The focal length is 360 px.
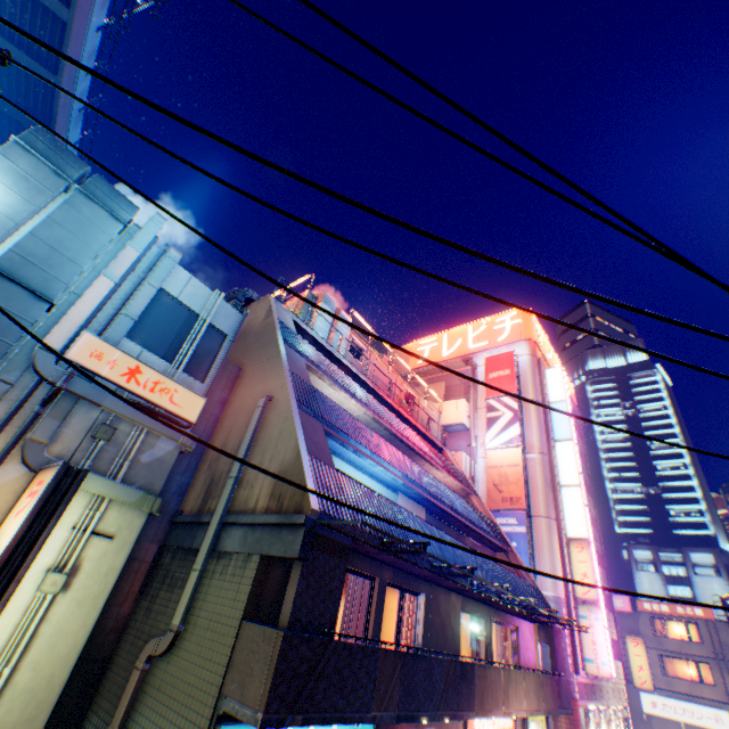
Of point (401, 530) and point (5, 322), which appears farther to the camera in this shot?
point (401, 530)

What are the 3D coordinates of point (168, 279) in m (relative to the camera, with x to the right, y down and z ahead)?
(-4.96, -2.14, 9.20)

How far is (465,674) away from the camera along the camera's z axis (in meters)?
10.1

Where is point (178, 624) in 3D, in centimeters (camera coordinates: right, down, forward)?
(-380, 531, 744)

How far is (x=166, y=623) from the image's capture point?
8070mm

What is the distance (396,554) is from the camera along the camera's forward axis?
9.02 m

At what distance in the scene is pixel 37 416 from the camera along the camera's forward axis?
6.44 m

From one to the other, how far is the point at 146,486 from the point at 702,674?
4989 cm

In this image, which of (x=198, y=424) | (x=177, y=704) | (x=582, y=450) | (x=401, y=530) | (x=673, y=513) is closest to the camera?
(x=177, y=704)

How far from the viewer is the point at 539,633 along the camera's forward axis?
58.7 ft

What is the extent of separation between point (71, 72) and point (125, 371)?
66.1ft

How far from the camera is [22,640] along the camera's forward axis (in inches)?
229

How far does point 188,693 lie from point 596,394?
8996cm

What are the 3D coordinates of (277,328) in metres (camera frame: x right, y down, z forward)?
(-3.25, -1.34, 13.59)

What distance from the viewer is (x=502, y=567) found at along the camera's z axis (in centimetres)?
1631

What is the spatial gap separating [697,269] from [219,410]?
478 inches

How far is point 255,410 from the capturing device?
34.3 feet

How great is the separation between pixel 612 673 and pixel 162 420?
27475mm

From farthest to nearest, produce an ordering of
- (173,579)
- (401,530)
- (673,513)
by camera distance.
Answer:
1. (673,513)
2. (401,530)
3. (173,579)

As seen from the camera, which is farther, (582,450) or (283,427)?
(582,450)

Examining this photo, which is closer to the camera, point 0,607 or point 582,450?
point 0,607

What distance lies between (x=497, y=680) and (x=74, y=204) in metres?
17.1

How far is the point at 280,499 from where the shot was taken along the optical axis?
8.05 metres
